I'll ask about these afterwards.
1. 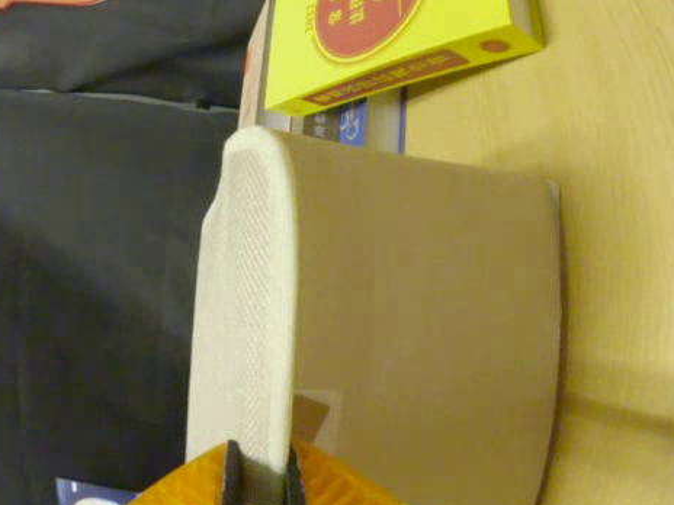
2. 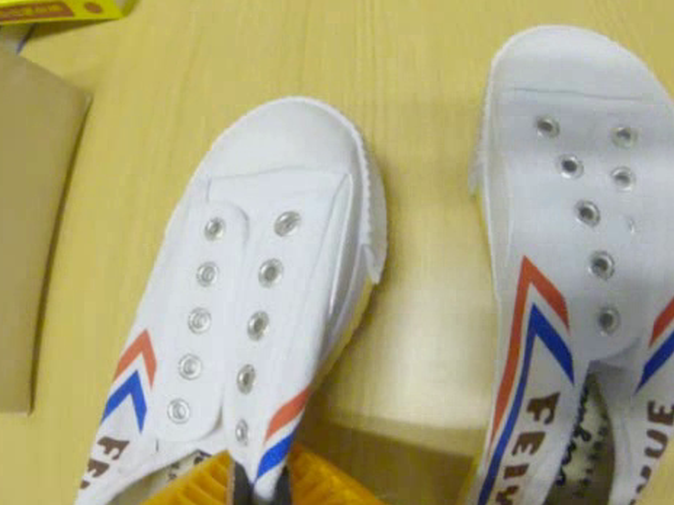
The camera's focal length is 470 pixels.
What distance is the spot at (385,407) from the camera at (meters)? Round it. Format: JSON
{"value_m": 0.18}

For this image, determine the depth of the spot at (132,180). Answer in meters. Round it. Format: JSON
{"value_m": 0.25}

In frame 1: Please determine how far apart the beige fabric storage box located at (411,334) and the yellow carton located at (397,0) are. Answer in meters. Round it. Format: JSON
{"value_m": 0.27}

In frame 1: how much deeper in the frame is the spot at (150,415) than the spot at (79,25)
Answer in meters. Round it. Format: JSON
{"value_m": 0.28}

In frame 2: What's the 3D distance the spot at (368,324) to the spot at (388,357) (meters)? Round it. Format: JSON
{"value_m": 0.02}

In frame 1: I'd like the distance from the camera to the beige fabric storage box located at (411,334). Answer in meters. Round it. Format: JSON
{"value_m": 0.18}

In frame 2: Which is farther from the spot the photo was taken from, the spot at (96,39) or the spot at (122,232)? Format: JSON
{"value": "spot at (96,39)"}

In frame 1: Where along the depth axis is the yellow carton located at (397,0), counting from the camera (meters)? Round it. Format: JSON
{"value_m": 0.29}

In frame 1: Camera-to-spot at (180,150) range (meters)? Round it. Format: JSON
{"value_m": 0.93}

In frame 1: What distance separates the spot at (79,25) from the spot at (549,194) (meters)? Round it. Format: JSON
{"value_m": 0.83}

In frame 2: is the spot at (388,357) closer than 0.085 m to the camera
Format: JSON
{"value": false}

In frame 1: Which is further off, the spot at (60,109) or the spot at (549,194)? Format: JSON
{"value": "spot at (60,109)"}

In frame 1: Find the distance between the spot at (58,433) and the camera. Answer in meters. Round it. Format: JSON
{"value_m": 0.88}

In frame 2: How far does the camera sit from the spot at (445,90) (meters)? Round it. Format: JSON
{"value_m": 0.21}

